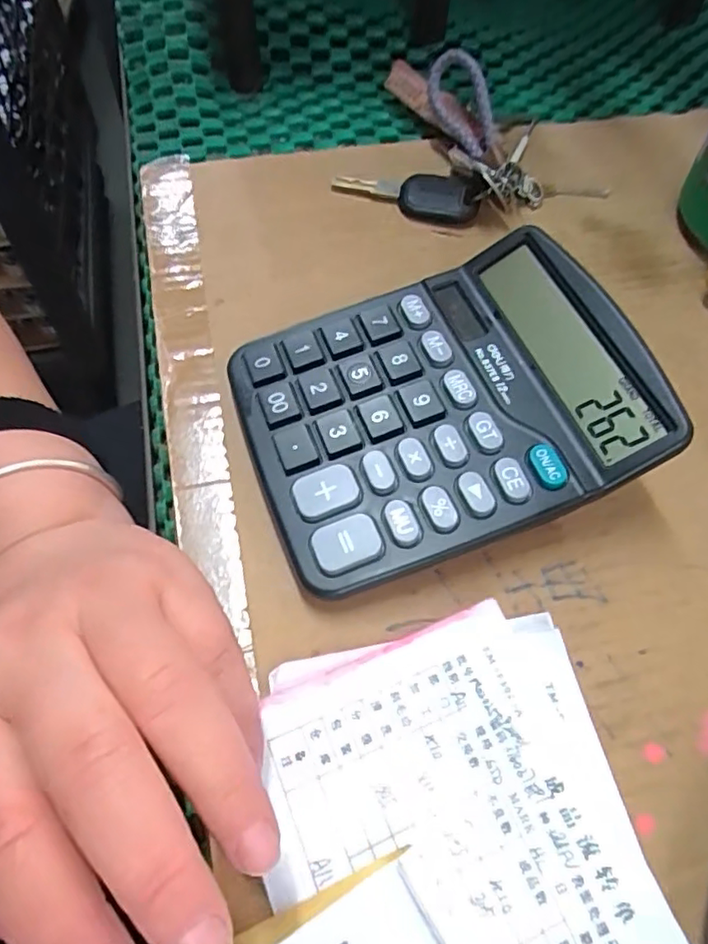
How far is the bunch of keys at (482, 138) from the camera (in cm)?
33.0
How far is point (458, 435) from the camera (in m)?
0.212
